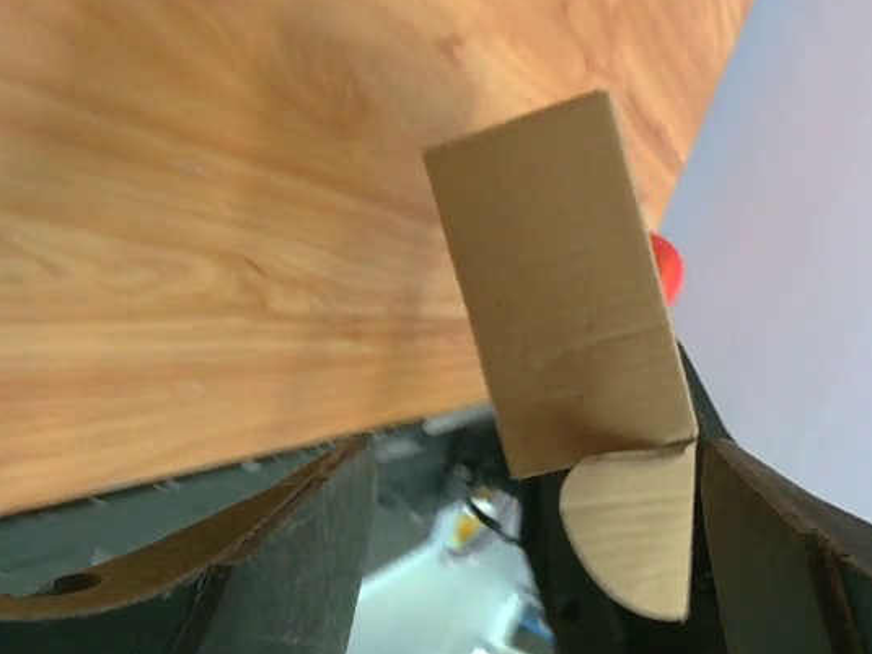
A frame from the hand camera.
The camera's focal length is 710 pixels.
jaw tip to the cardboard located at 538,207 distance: 2.7 in
